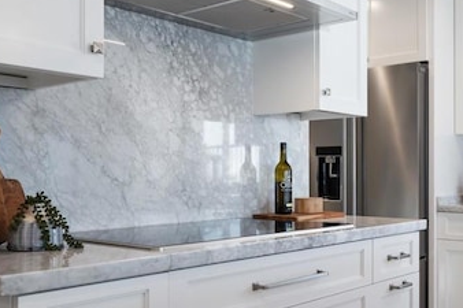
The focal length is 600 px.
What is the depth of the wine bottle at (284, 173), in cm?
261.4
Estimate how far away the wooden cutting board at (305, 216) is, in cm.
248.8
